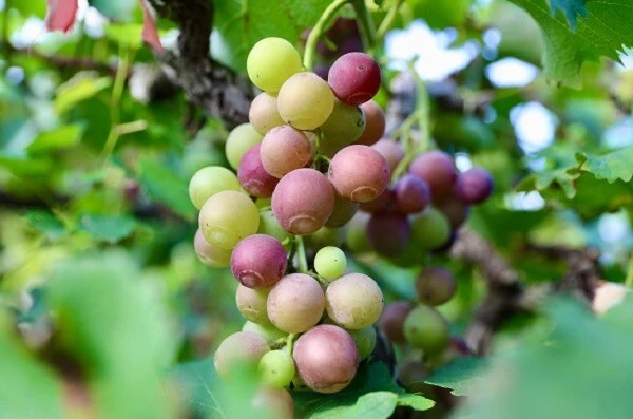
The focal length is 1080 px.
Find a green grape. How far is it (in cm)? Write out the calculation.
Location: (228, 218)
Edge pixels: (203, 232), (254, 205)
Span in pixels = sqrt((254 - 203)^2 + (232 - 205)^2) = 58 px
Real span: about 1.7 cm
Depth = focal length * real span / span in pixels = 1080 * 1.7 / 58 = 31.7 cm
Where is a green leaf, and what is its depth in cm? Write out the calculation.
Location: (459, 375)
Edge pixels: (425, 382), (486, 366)
Span in pixels = sqrt((486 - 425)^2 + (382 - 366)^2) = 63 px
Real span: about 1.9 cm
Depth = focal length * real span / span in pixels = 1080 * 1.9 / 63 = 32.6 cm
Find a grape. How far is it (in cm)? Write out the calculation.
Location: (326, 358)
Edge pixels: (318, 326), (334, 392)
Span in pixels = sqrt((334 - 318)^2 + (392 - 326)^2) = 68 px
Real span: about 1.8 cm
Depth = focal length * real span / span in pixels = 1080 * 1.8 / 68 = 28.6 cm
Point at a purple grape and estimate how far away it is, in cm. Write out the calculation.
Location: (259, 261)
Edge pixels: (232, 271), (285, 250)
Span in pixels = sqrt((285 - 232)^2 + (271 - 250)^2) = 57 px
Real span: about 1.6 cm
Depth = focal length * real span / span in pixels = 1080 * 1.6 / 57 = 30.3 cm
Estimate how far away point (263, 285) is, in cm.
30.6
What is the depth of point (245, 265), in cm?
30.3
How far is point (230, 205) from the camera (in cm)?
31.7
